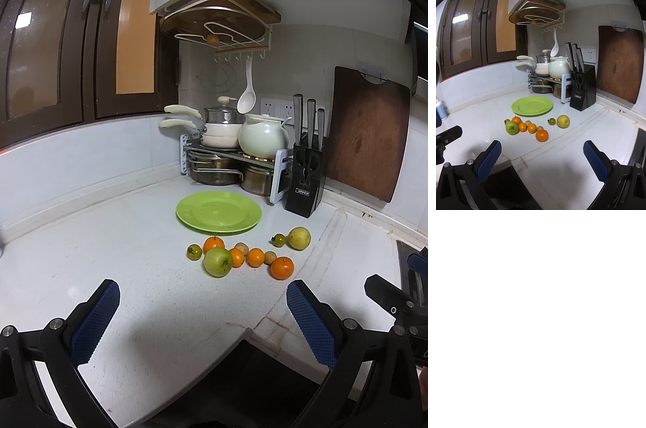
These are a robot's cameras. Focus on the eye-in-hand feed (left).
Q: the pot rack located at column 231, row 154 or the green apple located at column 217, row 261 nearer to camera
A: Closer: the green apple
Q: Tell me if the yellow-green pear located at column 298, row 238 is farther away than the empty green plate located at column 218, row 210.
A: no
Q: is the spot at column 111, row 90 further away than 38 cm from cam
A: yes
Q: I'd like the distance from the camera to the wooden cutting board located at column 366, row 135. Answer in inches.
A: 18.3 in.
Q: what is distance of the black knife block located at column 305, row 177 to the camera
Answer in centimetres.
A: It's 52.0 cm away.
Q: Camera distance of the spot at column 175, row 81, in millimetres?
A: 709 mm.
